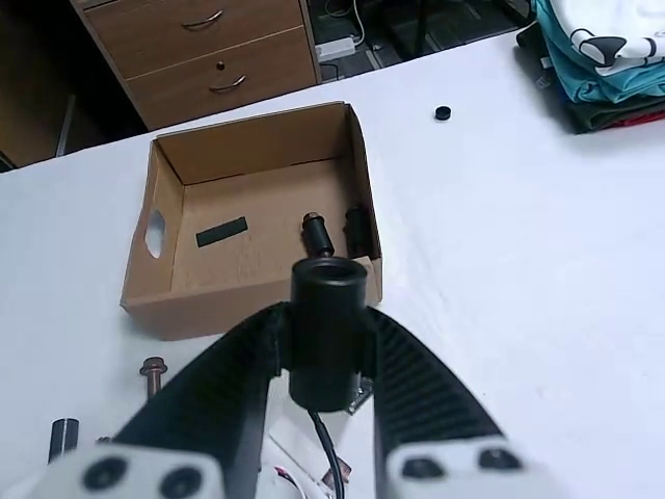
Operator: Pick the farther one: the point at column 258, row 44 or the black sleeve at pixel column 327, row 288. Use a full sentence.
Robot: Out of the point at column 258, row 44 and the black sleeve at pixel column 327, row 288, the one further from the camera is the point at column 258, row 44.
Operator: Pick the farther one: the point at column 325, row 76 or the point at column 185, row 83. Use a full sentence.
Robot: Out of the point at column 325, row 76 and the point at column 185, row 83, the one further from the camera is the point at column 325, row 76.
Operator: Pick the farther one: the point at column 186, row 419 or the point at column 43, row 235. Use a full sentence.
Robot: Out of the point at column 186, row 419 and the point at column 43, row 235, the one further from the camera is the point at column 43, row 235.
